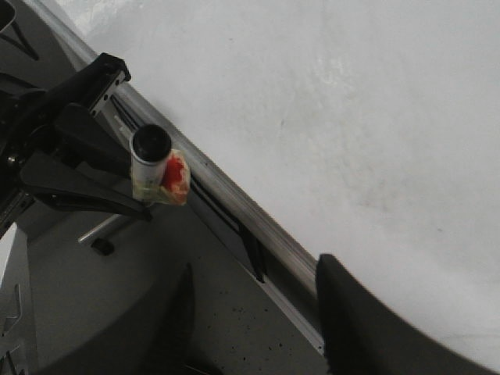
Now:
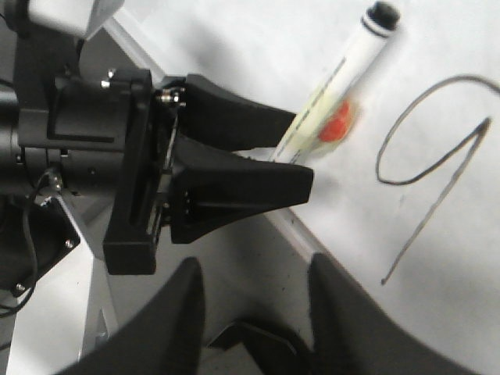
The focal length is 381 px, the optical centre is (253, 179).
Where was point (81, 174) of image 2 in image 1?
moved
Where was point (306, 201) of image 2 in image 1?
moved
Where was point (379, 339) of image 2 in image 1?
on the gripper
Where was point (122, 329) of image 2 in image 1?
on the gripper
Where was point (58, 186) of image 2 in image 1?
moved
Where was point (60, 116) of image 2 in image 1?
moved
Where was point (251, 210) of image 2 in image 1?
moved
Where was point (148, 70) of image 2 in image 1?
moved
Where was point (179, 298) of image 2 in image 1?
on the gripper
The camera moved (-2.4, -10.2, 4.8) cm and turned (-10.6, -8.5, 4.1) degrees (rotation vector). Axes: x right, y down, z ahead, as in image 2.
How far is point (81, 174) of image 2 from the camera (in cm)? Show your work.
In image 1: it moved, so can't triangulate
Estimated depth ~ 19.1 cm
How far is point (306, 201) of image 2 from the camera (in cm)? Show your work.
In image 1: it moved, so can't triangulate
Estimated depth ~ 20.1 cm
